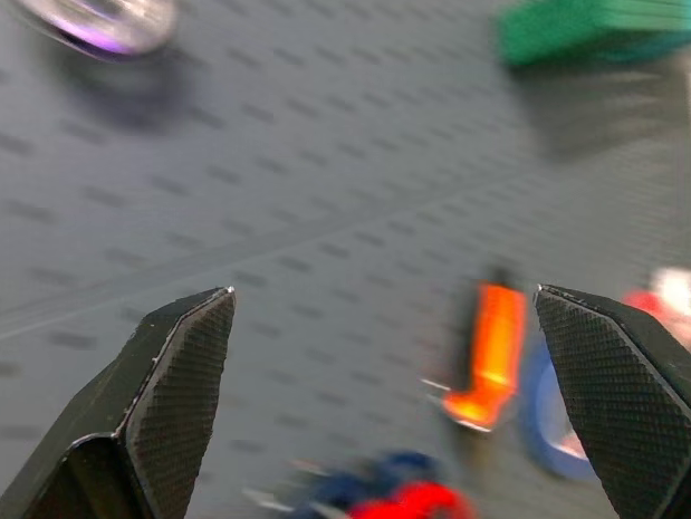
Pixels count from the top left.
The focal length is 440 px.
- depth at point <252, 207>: 23.4 cm.
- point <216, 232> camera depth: 22.3 cm.
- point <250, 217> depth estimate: 23.4 cm.
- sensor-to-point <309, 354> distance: 25.4 cm.
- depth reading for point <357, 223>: 27.5 cm.
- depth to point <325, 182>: 26.1 cm.
